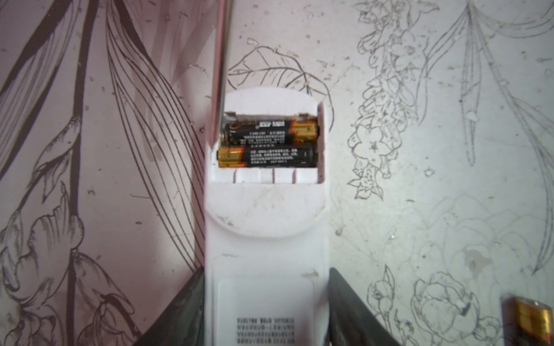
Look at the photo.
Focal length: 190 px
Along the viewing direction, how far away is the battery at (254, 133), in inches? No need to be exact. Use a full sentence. The battery at (254, 133) is at a depth of 4 in.
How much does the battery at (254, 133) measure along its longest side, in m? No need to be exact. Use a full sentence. The overall length of the battery at (254, 133) works out to 0.04 m.
